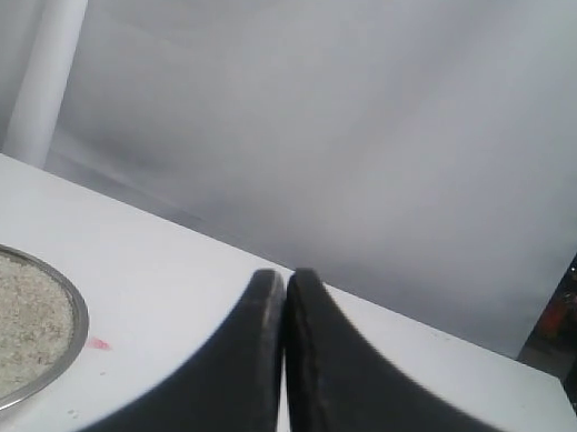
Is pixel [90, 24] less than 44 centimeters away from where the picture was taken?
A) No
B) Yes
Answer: A
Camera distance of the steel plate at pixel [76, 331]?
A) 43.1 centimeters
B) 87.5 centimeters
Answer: A
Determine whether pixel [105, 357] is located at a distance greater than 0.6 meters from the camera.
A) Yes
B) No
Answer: B
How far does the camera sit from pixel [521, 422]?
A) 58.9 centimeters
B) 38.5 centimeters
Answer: A
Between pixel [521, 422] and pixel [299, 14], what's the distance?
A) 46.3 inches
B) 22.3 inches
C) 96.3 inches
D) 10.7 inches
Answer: B
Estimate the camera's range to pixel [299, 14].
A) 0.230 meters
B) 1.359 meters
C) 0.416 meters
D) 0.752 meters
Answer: D
